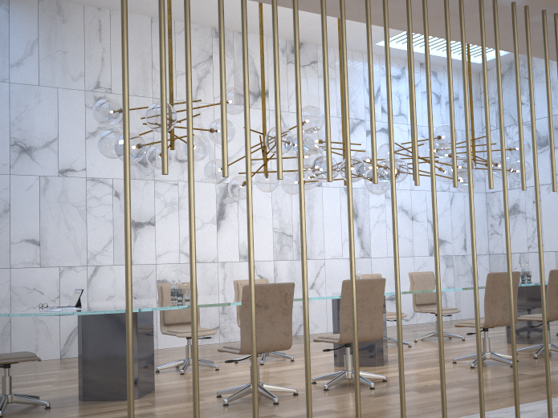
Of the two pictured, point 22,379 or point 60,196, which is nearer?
point 22,379

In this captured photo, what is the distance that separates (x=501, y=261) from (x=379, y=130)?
3.68m

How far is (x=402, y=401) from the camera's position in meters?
3.05

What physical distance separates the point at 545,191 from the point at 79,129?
827cm

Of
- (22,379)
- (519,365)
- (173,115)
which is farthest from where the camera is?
(22,379)

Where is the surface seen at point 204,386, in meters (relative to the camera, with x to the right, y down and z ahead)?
(-0.72, 1.73, 6.97)

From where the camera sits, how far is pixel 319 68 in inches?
490

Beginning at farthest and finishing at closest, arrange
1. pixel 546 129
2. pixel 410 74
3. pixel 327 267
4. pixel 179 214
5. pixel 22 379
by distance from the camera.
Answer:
pixel 546 129, pixel 327 267, pixel 179 214, pixel 22 379, pixel 410 74

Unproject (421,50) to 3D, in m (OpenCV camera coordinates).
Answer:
(2.64, -2.92, 13.04)

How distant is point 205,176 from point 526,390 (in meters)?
3.98

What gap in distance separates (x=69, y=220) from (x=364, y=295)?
205 inches

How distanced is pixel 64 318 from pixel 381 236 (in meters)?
5.68

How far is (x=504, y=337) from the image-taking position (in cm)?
1016

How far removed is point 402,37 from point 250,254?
10.9 meters

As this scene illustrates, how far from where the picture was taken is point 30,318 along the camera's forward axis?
9.72 meters

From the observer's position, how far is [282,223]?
11.8 m

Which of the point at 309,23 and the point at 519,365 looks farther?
the point at 309,23

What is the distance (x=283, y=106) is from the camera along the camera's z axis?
12009mm

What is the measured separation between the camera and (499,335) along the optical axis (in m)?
10.4

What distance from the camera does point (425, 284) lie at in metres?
9.42

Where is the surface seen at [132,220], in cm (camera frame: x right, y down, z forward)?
(-212, 16, 1055)

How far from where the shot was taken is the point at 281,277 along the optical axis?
38.4 ft

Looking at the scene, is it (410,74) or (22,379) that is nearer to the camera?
(410,74)
